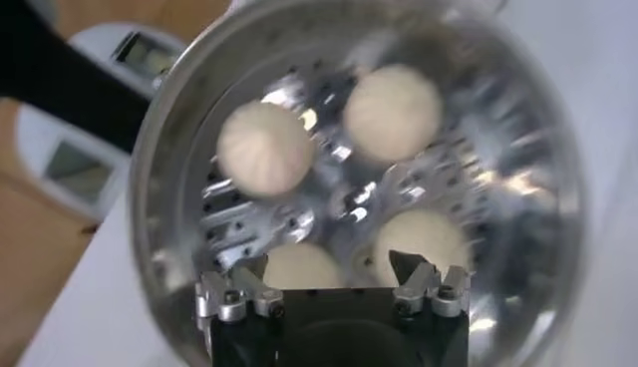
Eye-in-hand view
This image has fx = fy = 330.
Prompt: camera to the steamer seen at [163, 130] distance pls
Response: 22.1 cm.

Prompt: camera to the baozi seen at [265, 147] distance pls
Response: 23.3 cm.

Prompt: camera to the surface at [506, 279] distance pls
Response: 25.4 cm.

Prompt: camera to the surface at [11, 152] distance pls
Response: 115.5 cm.

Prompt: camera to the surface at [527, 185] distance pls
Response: 25.5 cm.

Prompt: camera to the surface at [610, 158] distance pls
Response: 46.7 cm.

